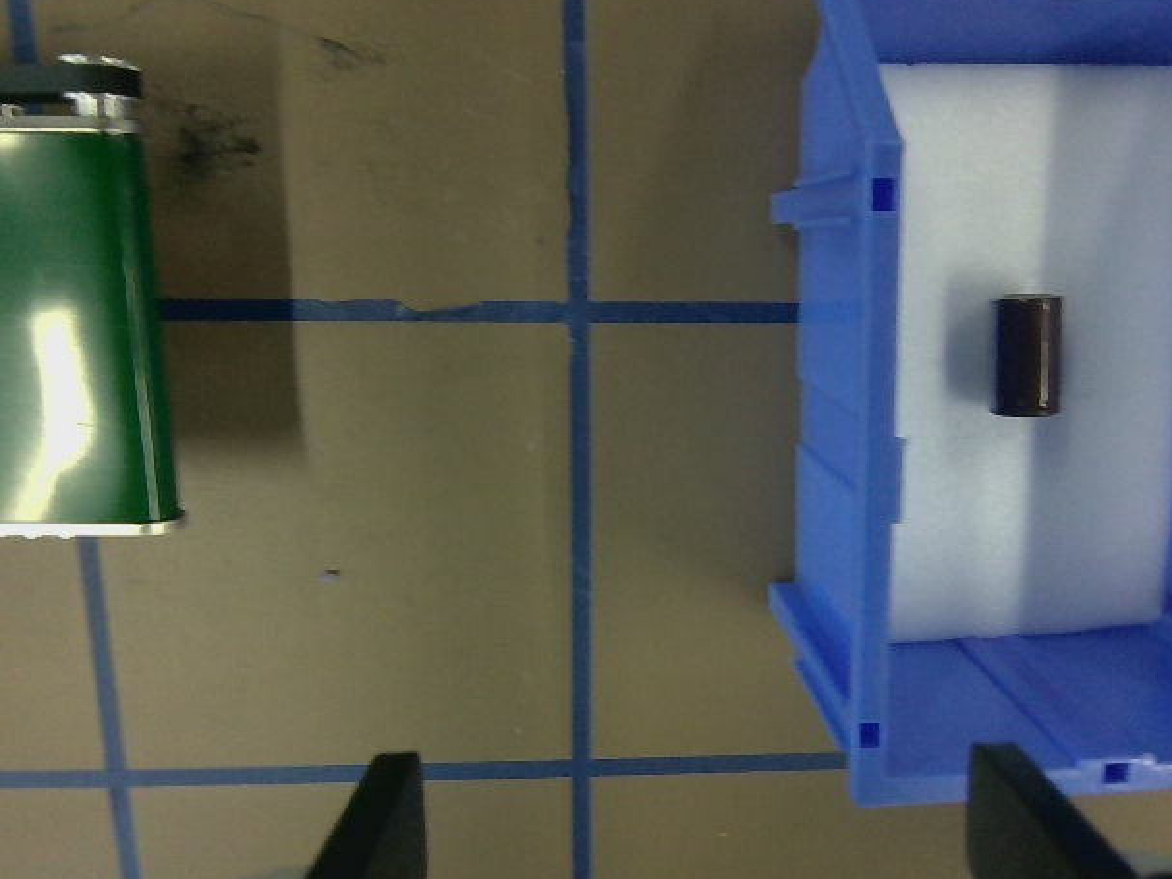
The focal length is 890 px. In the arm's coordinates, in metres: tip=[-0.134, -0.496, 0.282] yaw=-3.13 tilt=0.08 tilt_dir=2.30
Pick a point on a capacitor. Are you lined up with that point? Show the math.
Capacitor: at (1028, 319)
Going straight down, the gripper lands at: (617, 468)
Gap right in the image ≈ 0.181 m
Gap up in the image ≈ 0.071 m
Image right, in the arm's axes = (cos(yaw), sin(yaw)) = (cos(-3.13), sin(-3.13)) = (-1.000, -0.012)
Image up, in the arm's axes = (-sin(yaw), cos(yaw)) = (0.012, -1.000)
Move = gap right × image right + gap up × image up = 0.181 × (-1.000, -0.012) + 0.071 × (0.012, -1.000) = (-0.180, -0.073) m
New position = tip + move = (-0.134, -0.496) + (-0.180, -0.073) = (-0.314, -0.569) m
Length of the move = √((-0.180)² + (-0.073)²) = 0.194 m
Lined up (within 0.02 m)? 0.194 ≥ 0.02, so no
